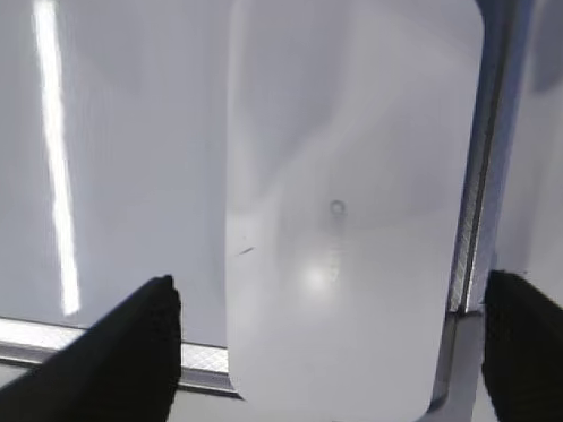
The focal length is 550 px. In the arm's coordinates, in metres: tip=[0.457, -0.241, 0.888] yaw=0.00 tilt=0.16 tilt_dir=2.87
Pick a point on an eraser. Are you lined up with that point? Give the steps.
Eraser: pixel (349, 191)
Spot straight below the gripper: (343, 252)
Offset right in the image ≈ 0.001 m
Offset up in the image ≈ 0.017 m
Image right, in the arm's axes = (cos(yaw), sin(yaw)) = (cos(0.00), sin(0.00)) = (1.000, 0.000)
Image up, in the arm's axes = (-sin(yaw), cos(yaw)) = (0.000, 1.000)
Move = offset right × image right + offset up × image up = 0.001 × (1.000, 0.000) + 0.017 × (0.000, 1.000) = (0.001, 0.017) m
Target = tip + move = (0.457, -0.241) + (0.001, 0.017) = (0.458, -0.224) m
Length of the move = √(0.001² + 0.017²) = 0.017 m
Lined up (within 0.02 m)? 0.017 < 0.02, so yes
